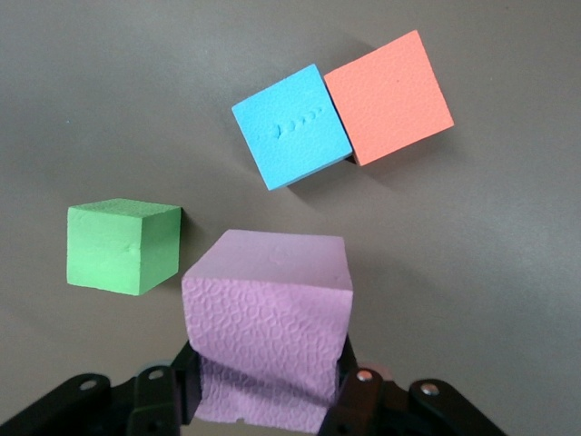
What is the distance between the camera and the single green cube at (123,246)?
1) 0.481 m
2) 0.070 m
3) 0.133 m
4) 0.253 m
4
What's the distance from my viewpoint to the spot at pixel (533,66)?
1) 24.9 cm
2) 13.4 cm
1
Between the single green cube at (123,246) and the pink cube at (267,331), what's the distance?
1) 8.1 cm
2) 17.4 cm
2
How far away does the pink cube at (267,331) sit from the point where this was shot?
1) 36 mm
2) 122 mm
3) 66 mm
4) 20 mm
2
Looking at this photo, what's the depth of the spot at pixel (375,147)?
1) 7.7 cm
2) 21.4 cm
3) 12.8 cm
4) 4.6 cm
2
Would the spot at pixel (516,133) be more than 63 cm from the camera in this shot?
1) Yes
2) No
2
